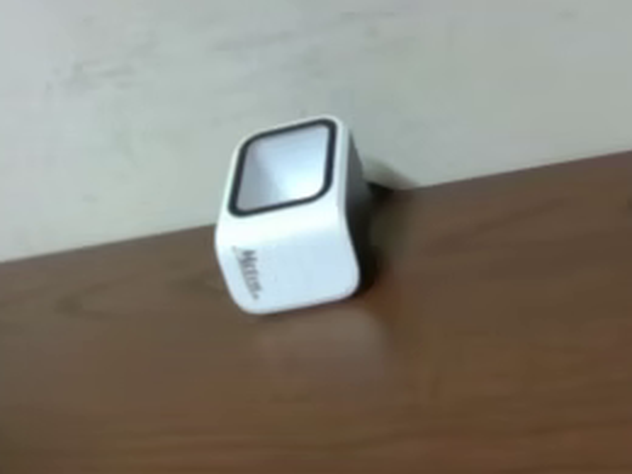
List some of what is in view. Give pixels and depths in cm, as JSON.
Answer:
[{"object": "pale wall", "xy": [472, 3], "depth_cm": 53.7}]

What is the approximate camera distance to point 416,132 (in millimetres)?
593

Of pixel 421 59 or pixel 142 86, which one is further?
pixel 142 86

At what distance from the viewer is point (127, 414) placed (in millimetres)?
475

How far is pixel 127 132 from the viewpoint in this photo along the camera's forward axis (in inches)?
26.45

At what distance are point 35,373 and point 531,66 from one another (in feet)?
1.29

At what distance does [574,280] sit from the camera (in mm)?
436

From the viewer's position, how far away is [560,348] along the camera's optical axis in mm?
387

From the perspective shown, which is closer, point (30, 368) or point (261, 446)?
point (261, 446)

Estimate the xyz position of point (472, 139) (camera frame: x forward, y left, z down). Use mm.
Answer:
(582, -117, -72)

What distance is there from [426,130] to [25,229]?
379 mm

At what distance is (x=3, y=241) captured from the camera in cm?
76.8

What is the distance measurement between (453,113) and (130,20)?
0.812ft

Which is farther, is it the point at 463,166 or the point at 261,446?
the point at 463,166

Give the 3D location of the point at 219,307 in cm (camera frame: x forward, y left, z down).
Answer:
(55.7, 6.2, 4.9)

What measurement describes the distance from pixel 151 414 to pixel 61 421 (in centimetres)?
6.2

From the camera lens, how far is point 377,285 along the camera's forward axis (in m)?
0.51

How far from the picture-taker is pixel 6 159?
0.72 meters
